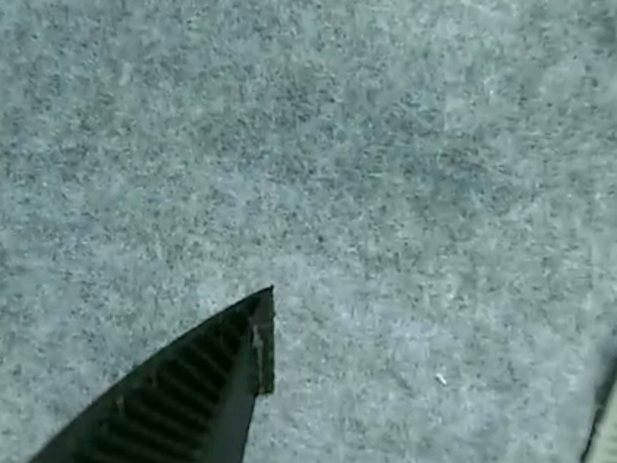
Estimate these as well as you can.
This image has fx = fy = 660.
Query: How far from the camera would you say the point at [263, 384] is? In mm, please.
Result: It's 125 mm away.
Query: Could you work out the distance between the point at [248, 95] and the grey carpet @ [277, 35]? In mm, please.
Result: About 16 mm.
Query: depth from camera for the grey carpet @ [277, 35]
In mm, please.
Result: The depth is 159 mm.
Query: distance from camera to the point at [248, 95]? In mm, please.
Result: That's 161 mm.
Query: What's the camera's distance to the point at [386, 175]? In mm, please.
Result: The camera is 157 mm from the point at [386, 175].
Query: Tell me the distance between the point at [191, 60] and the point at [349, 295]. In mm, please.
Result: Somewhere around 70 mm.
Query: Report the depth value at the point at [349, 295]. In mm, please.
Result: 161 mm, roughly.
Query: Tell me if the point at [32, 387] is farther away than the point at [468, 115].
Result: yes
